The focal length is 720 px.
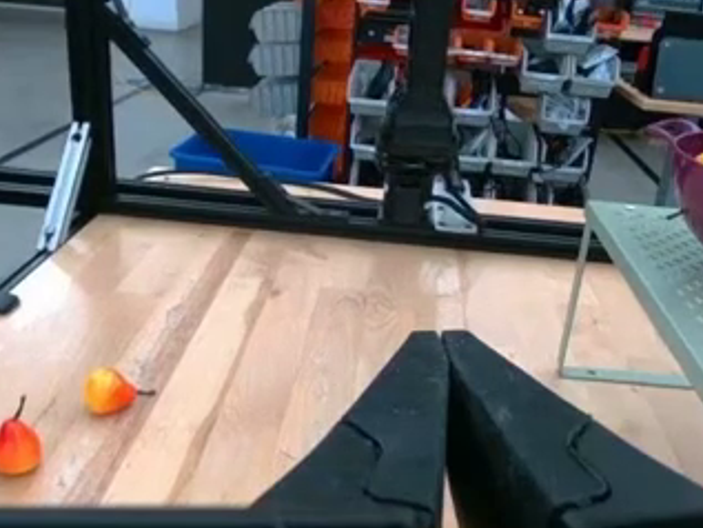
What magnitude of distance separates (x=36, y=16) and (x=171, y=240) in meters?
5.643

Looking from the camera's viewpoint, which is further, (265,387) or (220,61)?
(220,61)

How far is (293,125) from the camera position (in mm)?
3256

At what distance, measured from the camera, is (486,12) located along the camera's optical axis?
2.453m

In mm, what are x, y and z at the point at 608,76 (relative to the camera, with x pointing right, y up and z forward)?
(873, 636, 2385)

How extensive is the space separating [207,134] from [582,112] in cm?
194.6

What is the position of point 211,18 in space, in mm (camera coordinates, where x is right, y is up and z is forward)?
(-968, 1702, 4931)

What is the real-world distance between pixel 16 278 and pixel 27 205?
217mm

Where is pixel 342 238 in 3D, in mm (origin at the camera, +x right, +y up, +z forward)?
(-10, 31, 849)

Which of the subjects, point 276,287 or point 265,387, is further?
point 276,287

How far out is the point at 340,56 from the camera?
295.5 centimetres

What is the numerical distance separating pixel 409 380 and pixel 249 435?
43.7 centimetres

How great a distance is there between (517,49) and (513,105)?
209 mm

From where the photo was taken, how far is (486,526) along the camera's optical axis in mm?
79

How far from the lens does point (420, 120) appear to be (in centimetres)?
76.4

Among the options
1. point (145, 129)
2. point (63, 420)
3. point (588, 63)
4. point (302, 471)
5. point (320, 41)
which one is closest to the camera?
point (302, 471)

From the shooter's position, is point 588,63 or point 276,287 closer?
point 276,287

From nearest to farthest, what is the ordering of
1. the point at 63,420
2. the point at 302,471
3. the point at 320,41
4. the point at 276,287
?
the point at 302,471 < the point at 63,420 < the point at 276,287 < the point at 320,41

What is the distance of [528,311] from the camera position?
706mm

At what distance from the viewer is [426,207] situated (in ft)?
2.767

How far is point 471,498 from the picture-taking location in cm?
8.6

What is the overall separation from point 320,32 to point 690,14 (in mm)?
1422

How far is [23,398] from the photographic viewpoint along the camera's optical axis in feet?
1.718
